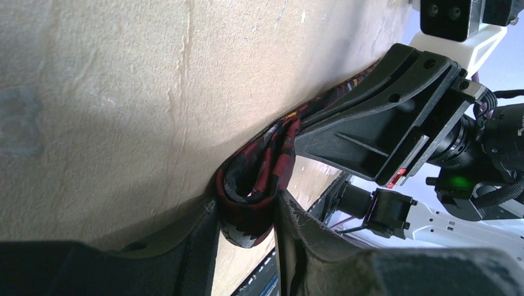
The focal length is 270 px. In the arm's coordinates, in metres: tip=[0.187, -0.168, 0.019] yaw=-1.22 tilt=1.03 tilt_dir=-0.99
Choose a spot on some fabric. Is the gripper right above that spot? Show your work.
Fabric: pixel (253, 172)
Spot straight below the gripper: (246, 192)
Offset right in the image ≈ 0.012 m
Offset up in the image ≈ 0.005 m
Image right, in the arm's axes = (cos(yaw), sin(yaw)) = (cos(-1.22), sin(-1.22)) = (0.344, -0.939)
Image up, in the arm's axes = (-sin(yaw), cos(yaw)) = (0.939, 0.344)
Move = offset right × image right + offset up × image up = 0.012 × (0.344, -0.939) + 0.005 × (0.939, 0.344) = (0.009, -0.010) m
Target = tip + move = (0.187, -0.168) + (0.009, -0.010) = (0.196, -0.178) m
Length of the move = √(0.009² + (-0.010)²) = 0.013 m
Lined up (within 0.02 m)? 0.013 < 0.02, so yes
